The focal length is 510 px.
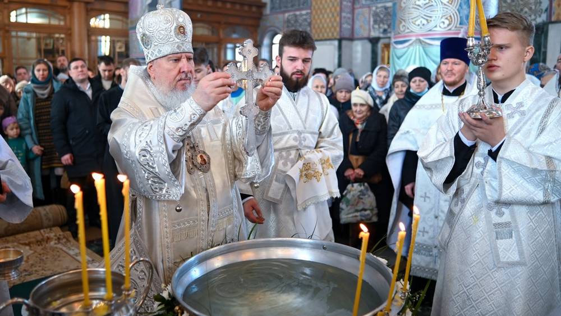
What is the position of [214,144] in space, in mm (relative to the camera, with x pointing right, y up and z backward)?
(-274, 54, -2102)

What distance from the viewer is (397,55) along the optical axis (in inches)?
245

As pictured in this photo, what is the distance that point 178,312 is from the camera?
1.30 meters

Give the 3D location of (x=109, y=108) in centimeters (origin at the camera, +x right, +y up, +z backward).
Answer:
(-155, 44, -461)

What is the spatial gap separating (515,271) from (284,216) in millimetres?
1485

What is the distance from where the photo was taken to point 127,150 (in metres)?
1.77

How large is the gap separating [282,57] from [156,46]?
4.47 feet

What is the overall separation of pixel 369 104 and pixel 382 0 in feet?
31.3

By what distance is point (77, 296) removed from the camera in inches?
46.2

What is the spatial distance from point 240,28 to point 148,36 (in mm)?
14252

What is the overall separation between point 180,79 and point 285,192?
135 cm

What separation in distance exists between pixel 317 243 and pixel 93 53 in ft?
39.5

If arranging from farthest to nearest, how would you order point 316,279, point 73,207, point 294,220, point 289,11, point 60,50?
point 289,11
point 60,50
point 73,207
point 294,220
point 316,279

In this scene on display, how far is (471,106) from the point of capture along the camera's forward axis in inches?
80.0

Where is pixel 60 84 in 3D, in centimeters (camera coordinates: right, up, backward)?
(-298, 100, -691)

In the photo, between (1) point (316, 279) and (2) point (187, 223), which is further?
(2) point (187, 223)

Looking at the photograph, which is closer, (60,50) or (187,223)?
(187,223)

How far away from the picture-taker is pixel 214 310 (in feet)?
4.12

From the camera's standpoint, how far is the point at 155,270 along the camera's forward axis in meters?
1.94

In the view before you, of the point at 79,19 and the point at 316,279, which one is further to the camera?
the point at 79,19

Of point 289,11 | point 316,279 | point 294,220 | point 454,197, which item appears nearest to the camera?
point 316,279

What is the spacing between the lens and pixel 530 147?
2055 millimetres

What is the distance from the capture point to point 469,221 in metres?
2.18
